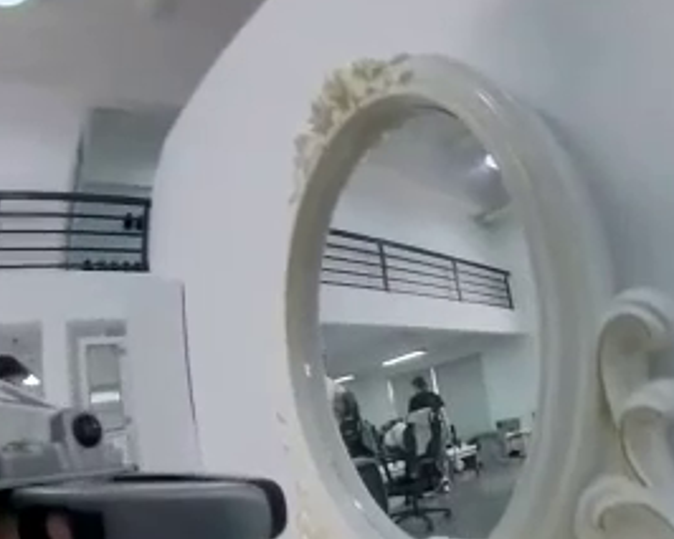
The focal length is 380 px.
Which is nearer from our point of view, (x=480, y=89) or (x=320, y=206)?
(x=480, y=89)

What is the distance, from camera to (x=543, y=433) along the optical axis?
9.38 inches

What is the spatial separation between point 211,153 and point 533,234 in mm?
1497

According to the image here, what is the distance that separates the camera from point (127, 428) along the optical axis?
1629 millimetres

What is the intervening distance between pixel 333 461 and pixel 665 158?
57.8cm

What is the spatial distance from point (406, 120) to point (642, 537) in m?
0.520

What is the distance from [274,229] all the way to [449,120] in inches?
19.85

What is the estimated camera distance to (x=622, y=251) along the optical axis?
24.0 centimetres

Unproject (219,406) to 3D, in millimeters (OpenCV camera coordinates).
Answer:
(-392, 410, 1222)

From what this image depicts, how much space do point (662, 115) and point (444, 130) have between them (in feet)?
0.775

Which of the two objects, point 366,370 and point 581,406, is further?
point 366,370

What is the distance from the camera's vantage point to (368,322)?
0.560 meters

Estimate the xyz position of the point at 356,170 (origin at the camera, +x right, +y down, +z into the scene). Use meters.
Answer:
(0.025, -0.150, 0.615)

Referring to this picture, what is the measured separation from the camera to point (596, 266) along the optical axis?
232mm

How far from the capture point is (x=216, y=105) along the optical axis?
5.446 ft

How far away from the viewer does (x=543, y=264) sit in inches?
10.43

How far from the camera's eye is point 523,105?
0.326 metres

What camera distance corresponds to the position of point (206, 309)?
4.591ft

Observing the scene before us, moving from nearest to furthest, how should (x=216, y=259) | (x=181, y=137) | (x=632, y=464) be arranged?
(x=632, y=464) → (x=216, y=259) → (x=181, y=137)

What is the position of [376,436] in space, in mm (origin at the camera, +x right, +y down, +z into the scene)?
(46, 232, 510)

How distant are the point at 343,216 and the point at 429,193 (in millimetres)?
195

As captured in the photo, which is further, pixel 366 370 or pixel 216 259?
pixel 216 259

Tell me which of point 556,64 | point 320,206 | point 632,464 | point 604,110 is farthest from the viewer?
point 320,206
